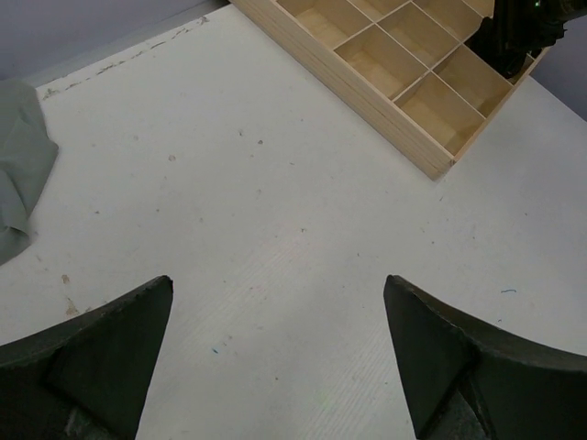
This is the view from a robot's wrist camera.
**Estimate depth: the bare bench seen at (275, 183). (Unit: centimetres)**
Depth: 42.4 centimetres.

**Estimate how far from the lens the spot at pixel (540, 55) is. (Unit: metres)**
I'd estimate 0.628 metres.

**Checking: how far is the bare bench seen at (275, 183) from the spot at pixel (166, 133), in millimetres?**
roughly 139 millimetres

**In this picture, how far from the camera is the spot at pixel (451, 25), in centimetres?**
Maybe 65.4 centimetres.

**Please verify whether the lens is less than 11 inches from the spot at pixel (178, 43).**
Nope.

